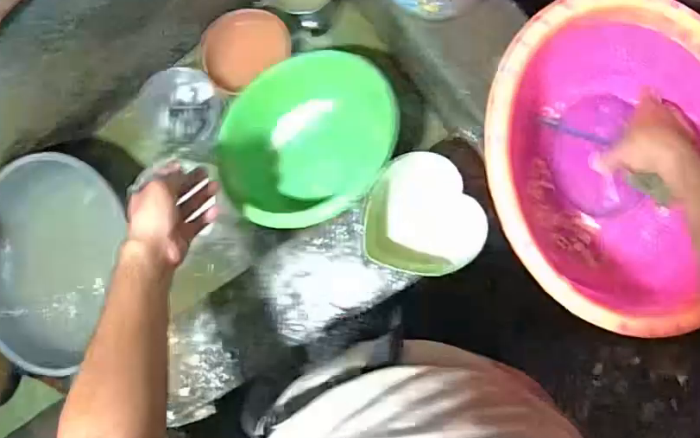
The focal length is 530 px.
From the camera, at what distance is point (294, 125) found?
33.69 inches

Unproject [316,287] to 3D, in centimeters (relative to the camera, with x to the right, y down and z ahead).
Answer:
(-4.4, 9.0, 69.3)

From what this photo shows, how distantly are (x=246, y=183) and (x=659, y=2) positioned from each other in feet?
2.12

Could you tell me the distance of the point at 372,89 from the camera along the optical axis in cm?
85.4

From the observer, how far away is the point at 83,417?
1.188ft

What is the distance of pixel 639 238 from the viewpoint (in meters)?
0.57

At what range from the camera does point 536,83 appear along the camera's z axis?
0.58 metres

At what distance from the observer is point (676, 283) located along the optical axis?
20.83 inches

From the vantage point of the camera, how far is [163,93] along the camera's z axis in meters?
0.92

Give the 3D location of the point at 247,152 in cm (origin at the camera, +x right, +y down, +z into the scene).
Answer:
(-16.4, -10.9, 84.2)

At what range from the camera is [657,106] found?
0.49 m

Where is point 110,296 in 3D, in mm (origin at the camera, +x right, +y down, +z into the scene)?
(-230, 73, 472)

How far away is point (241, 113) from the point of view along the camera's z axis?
0.84 meters
